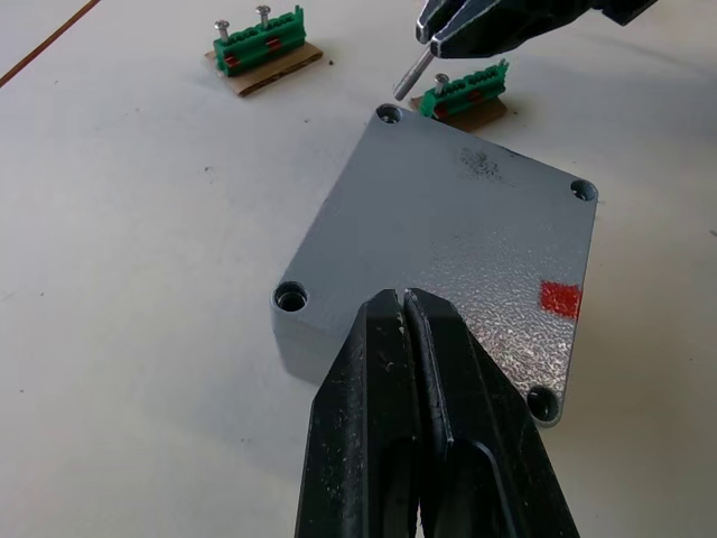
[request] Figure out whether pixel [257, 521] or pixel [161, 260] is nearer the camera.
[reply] pixel [257, 521]
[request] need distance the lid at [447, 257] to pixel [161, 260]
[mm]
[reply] 105 mm
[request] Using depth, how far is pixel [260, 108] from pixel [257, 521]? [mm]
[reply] 165 mm
